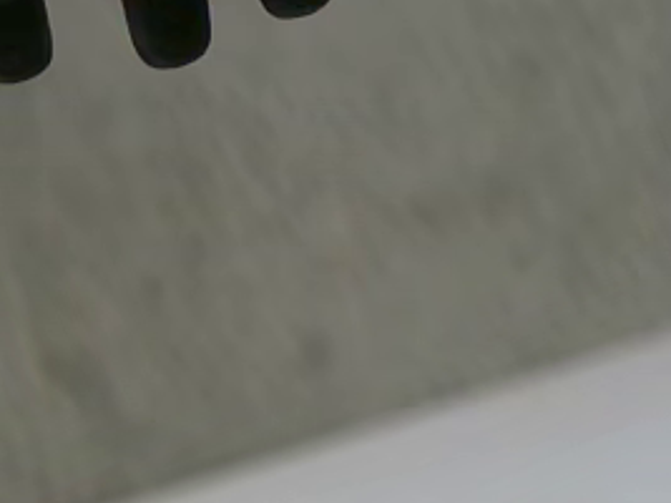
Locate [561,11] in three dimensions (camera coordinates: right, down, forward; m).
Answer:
(0.187, -0.196, 0.850)

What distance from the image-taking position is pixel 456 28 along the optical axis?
80.7 centimetres

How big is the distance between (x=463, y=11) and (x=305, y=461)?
0.375 m

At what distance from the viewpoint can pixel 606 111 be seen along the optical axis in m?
0.874

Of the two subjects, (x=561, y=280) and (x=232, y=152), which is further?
(x=561, y=280)

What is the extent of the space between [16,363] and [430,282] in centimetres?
32.9

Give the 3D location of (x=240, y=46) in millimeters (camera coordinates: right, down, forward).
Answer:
(-69, -145, 729)

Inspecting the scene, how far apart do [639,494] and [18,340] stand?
0.413m

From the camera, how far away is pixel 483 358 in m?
0.827

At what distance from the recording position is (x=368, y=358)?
780 millimetres

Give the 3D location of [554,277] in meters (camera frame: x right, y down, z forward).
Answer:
(0.187, 0.024, 0.855)

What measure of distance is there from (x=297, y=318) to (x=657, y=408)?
0.894 ft

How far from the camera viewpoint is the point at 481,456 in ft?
2.202

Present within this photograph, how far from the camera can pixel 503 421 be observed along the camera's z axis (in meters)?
0.740

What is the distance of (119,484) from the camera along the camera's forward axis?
69.6 cm

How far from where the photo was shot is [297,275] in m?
0.752

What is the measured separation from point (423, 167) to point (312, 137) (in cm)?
9.8

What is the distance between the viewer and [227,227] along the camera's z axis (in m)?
0.728

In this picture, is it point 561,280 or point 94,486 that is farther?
point 561,280

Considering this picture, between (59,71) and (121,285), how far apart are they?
0.488 feet
